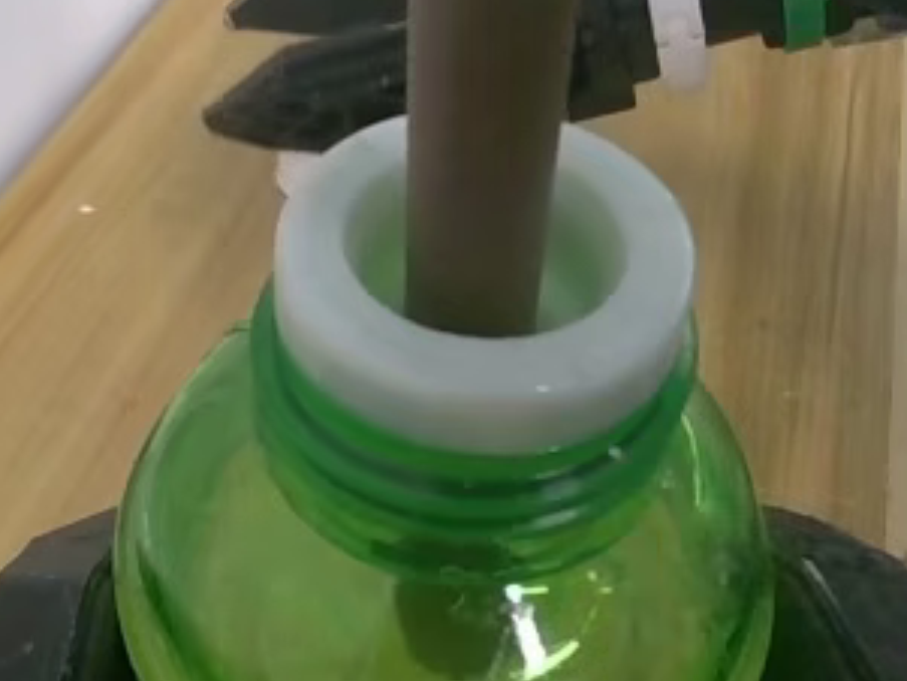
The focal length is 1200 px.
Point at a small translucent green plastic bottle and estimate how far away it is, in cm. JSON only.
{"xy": [444, 577], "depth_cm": 6.5}
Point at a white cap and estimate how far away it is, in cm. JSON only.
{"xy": [555, 387], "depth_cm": 5.7}
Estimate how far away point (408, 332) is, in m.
0.059
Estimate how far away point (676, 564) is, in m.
0.070
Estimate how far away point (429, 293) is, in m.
0.062
